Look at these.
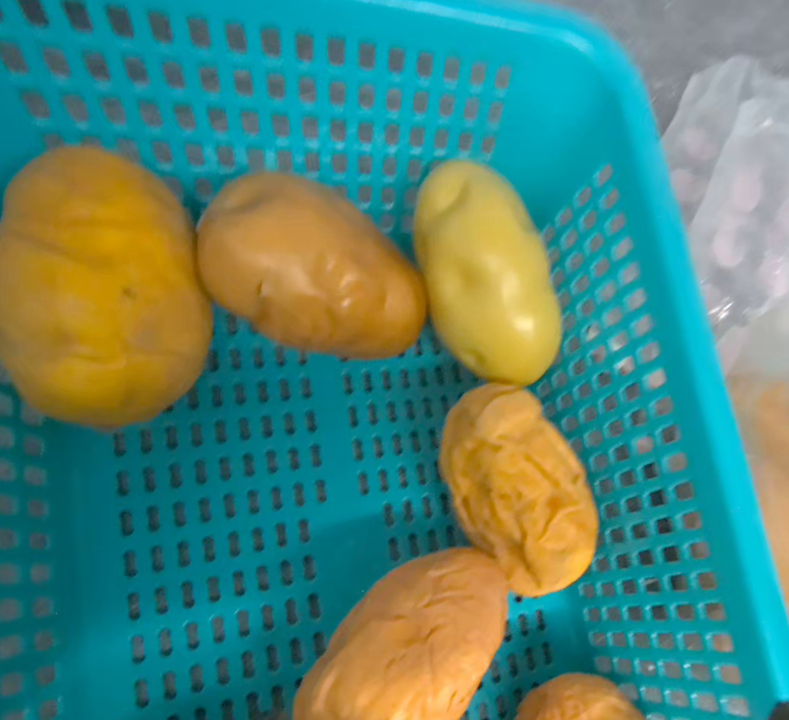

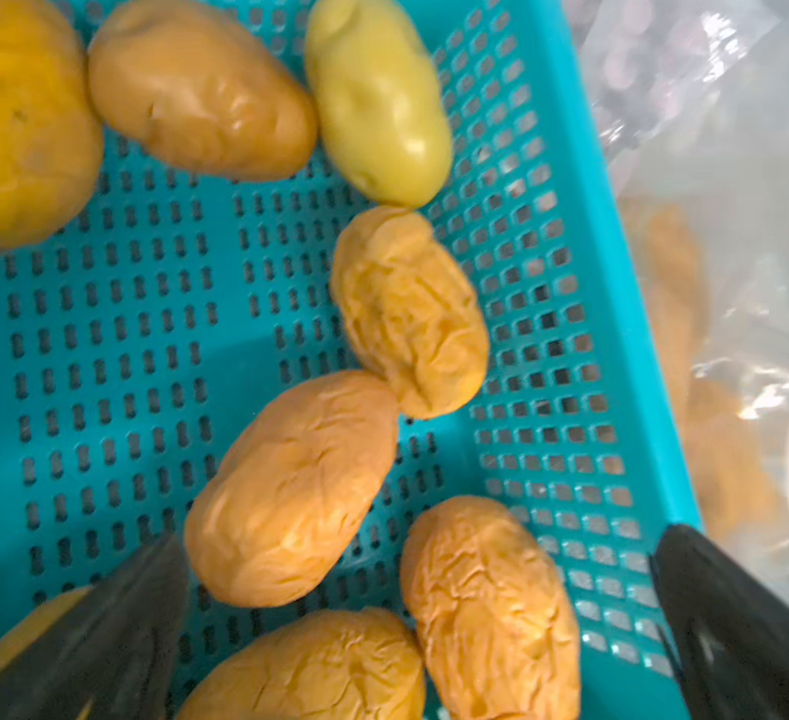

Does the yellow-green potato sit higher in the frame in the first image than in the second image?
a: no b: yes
a: no

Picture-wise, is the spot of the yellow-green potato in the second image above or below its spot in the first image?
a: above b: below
a: above

